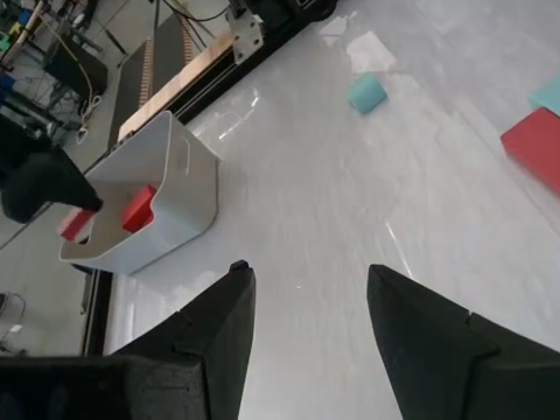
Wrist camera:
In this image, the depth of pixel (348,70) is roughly sixteen inches.
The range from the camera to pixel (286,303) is thirteen inches.
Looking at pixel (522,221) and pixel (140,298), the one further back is pixel (140,298).
